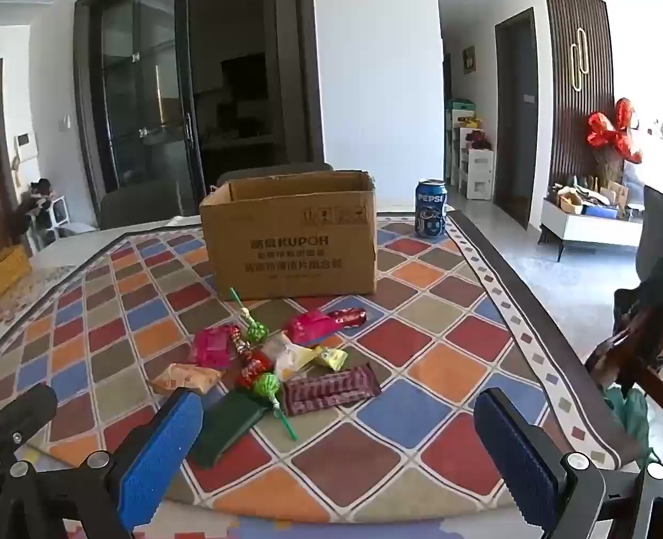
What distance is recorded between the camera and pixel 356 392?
299mm

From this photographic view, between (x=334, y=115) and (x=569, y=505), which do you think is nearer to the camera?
(x=569, y=505)

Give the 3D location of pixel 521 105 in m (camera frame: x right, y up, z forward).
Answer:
(1.873, 1.676, 2.620)

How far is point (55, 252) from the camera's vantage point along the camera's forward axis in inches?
33.80

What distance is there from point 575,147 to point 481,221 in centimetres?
117.3

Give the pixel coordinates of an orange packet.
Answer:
(186, 378)

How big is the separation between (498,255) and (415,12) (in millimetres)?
1389

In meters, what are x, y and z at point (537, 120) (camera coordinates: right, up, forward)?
(1.819, 1.370, 2.333)

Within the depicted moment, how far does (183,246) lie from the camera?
71.3 cm

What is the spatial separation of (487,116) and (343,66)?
269.6 cm

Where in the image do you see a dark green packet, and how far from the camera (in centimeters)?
(225, 423), 26.6 centimeters

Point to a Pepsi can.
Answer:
[430, 208]

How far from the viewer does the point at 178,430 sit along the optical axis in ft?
0.28

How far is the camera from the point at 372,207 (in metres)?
0.40

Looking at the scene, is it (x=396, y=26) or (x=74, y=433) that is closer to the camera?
(x=74, y=433)

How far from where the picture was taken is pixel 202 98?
8.441 ft

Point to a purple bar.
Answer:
(330, 388)

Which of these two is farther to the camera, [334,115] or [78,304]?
[334,115]

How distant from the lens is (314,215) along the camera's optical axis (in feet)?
1.34

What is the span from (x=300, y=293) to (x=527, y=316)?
0.32 metres

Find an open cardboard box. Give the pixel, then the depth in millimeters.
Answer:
[291, 238], 425 millimeters

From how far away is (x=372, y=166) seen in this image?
1.58 metres
